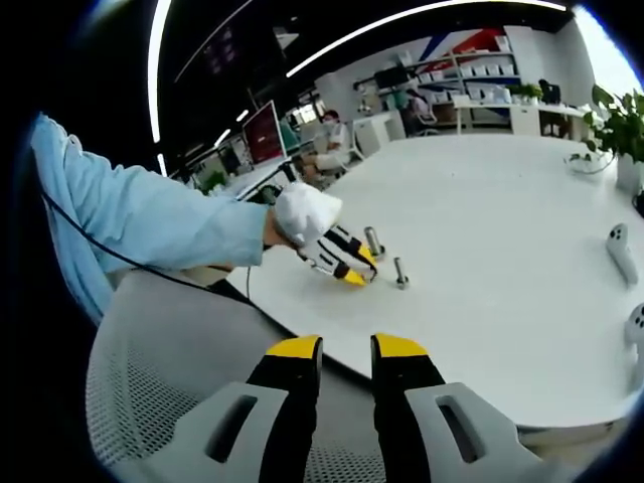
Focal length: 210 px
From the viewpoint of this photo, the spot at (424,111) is 366.8 cm away.
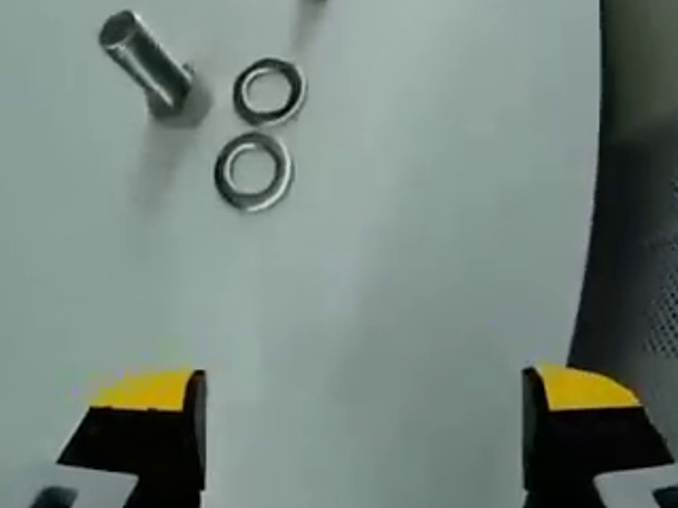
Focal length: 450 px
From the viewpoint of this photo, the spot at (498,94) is 19.1 cm away.
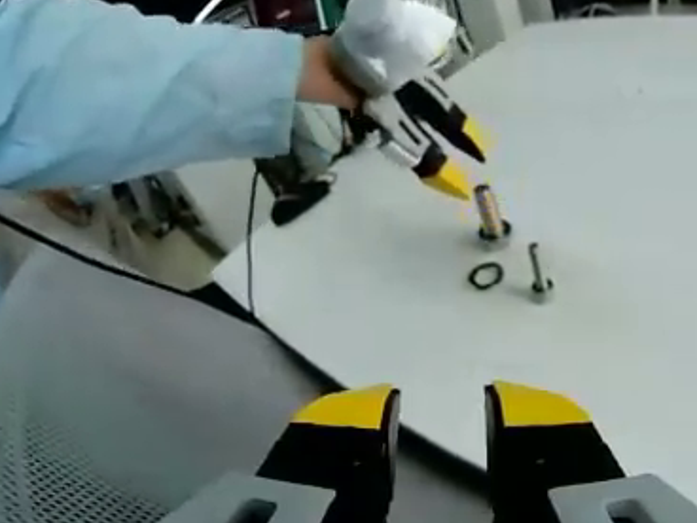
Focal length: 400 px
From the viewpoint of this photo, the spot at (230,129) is 28.1 cm away.
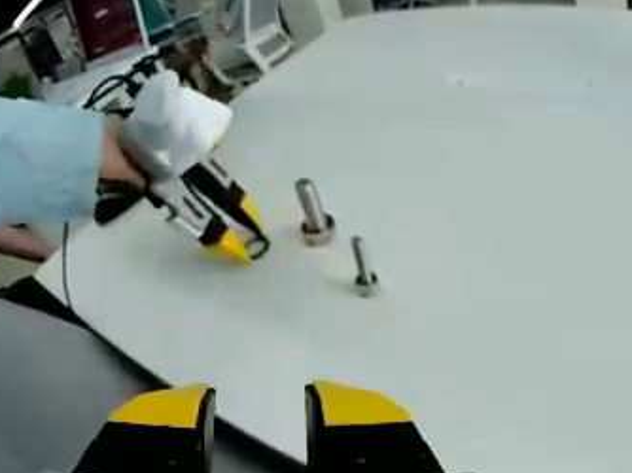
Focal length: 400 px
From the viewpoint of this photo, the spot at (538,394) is 23.1 cm away.
